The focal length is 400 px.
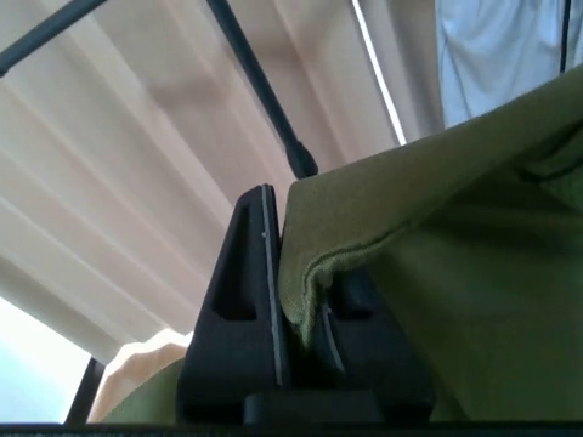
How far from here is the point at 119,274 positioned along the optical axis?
119.5cm

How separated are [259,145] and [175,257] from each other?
489 mm

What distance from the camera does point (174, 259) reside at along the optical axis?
44.02 inches

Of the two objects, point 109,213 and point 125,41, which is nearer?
point 125,41

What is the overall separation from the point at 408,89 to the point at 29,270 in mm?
1233

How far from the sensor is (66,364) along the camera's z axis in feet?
4.66

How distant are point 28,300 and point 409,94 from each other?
1.34 metres

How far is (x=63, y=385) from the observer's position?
1.39 m

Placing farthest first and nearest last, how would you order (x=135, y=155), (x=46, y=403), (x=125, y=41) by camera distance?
(x=46, y=403)
(x=135, y=155)
(x=125, y=41)

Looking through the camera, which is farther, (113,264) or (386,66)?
(113,264)

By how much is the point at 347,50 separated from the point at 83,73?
1.574 ft

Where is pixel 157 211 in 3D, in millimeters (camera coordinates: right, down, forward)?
(-338, -17, 971)

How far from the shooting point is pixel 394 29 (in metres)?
0.62

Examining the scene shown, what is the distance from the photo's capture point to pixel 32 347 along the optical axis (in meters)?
1.31

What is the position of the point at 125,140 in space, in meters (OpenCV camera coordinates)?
(-0.352, -0.167, 0.810)

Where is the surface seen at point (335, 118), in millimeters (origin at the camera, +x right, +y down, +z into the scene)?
(81, -188, 754)

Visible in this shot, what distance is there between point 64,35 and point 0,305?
1036 millimetres

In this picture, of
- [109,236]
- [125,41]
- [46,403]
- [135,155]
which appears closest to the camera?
[125,41]

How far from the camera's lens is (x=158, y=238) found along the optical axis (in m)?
1.05

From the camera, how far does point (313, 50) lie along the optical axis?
656 millimetres

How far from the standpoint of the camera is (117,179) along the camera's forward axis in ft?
2.93

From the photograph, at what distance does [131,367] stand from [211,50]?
4.412 ft

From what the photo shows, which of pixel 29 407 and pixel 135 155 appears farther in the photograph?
pixel 29 407
